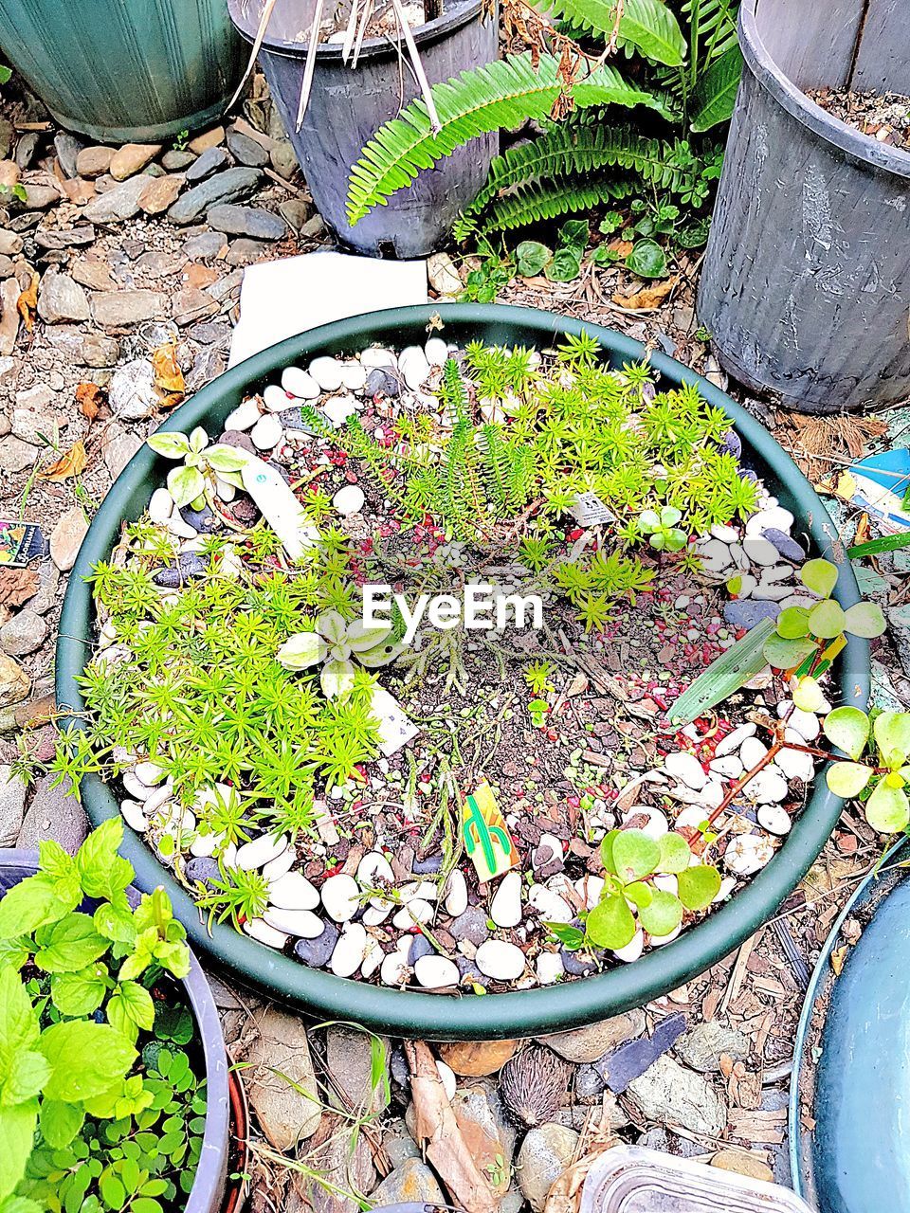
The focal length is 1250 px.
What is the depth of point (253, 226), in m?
1.11
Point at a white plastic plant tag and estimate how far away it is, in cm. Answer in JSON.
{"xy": [280, 507], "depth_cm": 86.5}
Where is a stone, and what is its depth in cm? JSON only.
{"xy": [272, 1083], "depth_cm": 72.6}
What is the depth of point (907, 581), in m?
0.89
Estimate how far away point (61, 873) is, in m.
0.61
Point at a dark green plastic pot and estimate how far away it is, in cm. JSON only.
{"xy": [470, 1007], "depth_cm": 68.9}
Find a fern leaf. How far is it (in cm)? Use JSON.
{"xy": [476, 117], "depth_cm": 89.1}
